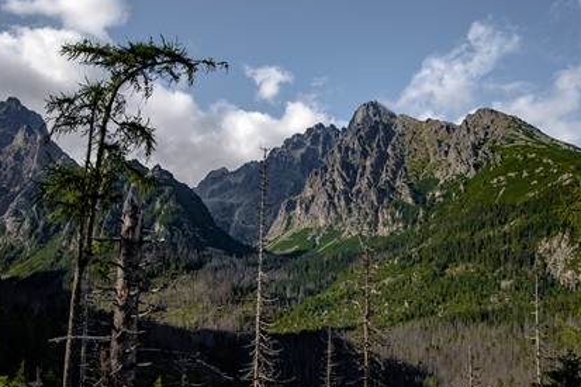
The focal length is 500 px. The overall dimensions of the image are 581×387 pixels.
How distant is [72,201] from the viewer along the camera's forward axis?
1132 cm

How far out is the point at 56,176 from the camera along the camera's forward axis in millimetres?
11414

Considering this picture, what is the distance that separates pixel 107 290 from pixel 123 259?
66 cm

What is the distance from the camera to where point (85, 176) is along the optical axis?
38.0 feet

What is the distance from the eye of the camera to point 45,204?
11474 millimetres

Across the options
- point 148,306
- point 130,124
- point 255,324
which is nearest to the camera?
point 148,306

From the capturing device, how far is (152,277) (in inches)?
424

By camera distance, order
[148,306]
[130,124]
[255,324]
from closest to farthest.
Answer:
[148,306] < [130,124] < [255,324]

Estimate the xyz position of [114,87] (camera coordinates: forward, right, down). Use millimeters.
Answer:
(11810, -4083, -2433)

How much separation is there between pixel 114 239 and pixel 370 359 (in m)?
17.8

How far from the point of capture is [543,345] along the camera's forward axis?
24319 mm

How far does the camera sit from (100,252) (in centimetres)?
1201

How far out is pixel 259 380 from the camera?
2211 cm

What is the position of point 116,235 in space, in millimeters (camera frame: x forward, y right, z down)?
(10778, -3747, 914)

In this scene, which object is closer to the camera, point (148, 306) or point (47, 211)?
point (148, 306)

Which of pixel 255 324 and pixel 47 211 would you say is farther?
pixel 255 324

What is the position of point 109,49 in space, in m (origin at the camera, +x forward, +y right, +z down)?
(11.65, -4.14, -3.26)

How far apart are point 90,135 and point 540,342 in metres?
22.1

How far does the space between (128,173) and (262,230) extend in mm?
10351

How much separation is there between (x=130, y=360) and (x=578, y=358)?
12.3 m

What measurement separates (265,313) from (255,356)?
76.0 inches

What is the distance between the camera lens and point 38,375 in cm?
5617
